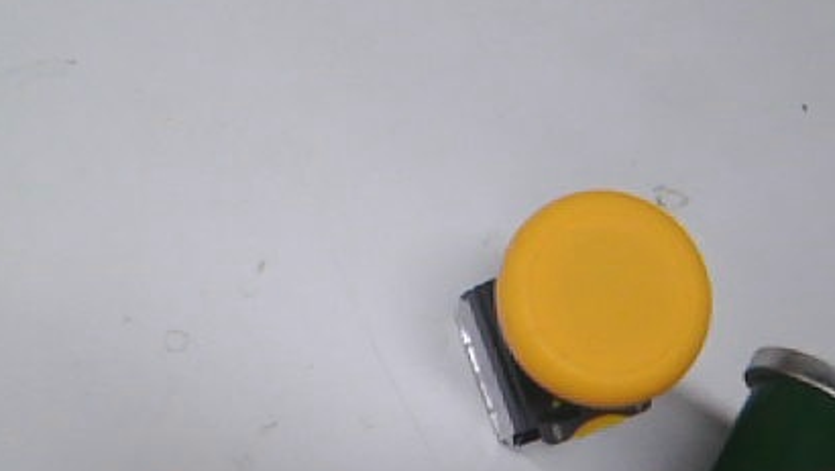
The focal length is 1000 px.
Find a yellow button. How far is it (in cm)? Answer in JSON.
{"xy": [601, 286], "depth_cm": 17.2}
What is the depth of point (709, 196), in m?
0.261
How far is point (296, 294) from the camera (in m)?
0.238
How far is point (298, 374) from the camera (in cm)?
23.4
